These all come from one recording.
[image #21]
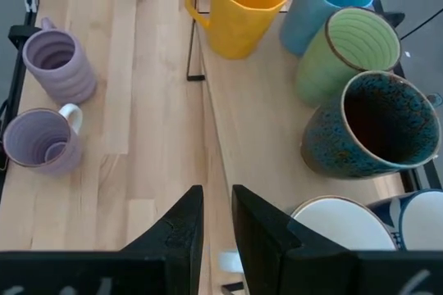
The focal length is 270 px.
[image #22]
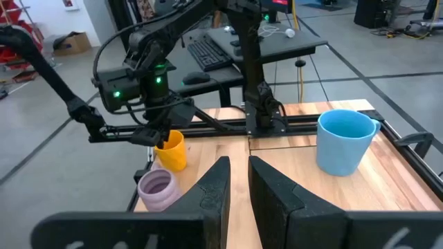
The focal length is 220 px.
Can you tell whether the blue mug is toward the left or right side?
right
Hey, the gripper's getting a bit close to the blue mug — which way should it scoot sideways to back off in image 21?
left
